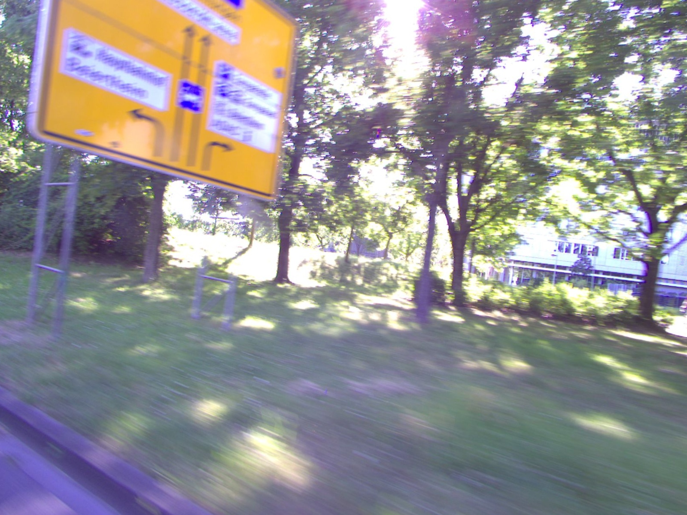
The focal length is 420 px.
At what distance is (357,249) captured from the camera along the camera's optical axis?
78.8 m

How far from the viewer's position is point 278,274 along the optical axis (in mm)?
17622

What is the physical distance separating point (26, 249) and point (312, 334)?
1066 centimetres

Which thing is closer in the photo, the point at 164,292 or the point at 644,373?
the point at 644,373

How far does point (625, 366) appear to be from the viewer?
24.9ft

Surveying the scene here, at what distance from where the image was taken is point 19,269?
10450mm

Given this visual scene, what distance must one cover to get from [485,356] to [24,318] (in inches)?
267

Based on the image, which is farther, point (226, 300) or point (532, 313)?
point (532, 313)

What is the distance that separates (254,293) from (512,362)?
8.31 m

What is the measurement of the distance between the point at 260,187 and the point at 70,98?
2.82m

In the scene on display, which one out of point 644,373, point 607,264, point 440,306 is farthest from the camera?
point 607,264

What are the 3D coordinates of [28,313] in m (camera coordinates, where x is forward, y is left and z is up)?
(5.84, 4.31, -0.73)

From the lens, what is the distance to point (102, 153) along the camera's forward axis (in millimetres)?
5105

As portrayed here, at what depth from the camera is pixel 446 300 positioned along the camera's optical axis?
16.0m

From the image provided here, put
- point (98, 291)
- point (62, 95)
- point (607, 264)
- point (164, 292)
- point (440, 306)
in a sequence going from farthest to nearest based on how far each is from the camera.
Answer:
point (607, 264), point (440, 306), point (164, 292), point (98, 291), point (62, 95)

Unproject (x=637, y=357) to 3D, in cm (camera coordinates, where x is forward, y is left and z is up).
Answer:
(868, -613, -201)

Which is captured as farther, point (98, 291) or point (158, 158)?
point (98, 291)

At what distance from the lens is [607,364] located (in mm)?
7334

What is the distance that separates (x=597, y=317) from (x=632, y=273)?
204 ft

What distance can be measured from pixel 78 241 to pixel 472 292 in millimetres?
13344

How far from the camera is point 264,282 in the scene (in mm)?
16627

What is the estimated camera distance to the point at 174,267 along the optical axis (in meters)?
16.3

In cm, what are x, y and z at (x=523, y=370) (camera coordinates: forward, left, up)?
(623, -268, -161)
